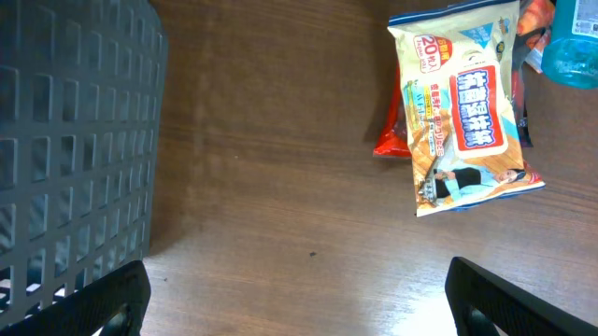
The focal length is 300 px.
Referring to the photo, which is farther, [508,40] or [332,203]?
[332,203]

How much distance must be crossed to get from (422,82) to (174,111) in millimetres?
297

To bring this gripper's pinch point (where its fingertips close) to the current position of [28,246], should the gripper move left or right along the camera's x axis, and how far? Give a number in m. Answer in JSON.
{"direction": "left", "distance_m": 0.174}

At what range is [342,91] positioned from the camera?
38.0 centimetres

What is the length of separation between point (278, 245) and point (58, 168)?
0.860 ft

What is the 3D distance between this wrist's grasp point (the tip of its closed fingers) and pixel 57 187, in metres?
0.209

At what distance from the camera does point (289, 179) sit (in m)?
0.395

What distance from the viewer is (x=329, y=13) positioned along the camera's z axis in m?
0.368

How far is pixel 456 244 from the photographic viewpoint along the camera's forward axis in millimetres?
403

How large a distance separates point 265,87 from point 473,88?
0.760ft

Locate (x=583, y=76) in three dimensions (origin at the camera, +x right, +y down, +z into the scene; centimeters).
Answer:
(31.1, -10.2, 33.0)

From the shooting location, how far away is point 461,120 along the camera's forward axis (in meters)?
0.312

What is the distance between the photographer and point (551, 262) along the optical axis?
1.325 feet

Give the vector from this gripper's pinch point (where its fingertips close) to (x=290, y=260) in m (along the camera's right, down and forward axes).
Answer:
(-0.012, 0.091, 0.314)

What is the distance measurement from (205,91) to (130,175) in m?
0.136

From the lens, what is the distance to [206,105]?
38.4 centimetres

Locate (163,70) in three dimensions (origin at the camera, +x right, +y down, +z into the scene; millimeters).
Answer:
(-167, -120, 367)

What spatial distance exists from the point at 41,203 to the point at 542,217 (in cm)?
53.2

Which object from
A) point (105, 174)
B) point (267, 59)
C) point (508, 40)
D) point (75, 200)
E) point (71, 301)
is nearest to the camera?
point (71, 301)

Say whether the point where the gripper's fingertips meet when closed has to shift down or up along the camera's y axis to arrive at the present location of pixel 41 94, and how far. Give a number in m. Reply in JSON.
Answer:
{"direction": "up", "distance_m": 0.080}

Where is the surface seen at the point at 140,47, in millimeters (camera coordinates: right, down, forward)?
(-160, -122, 302)

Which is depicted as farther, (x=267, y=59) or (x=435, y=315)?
(x=435, y=315)

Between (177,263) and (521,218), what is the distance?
0.464 meters

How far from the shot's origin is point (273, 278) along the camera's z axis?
41.2 centimetres

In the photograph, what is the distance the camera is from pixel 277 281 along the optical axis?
413 mm

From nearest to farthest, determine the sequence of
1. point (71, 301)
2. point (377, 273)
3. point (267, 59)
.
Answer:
point (71, 301), point (267, 59), point (377, 273)
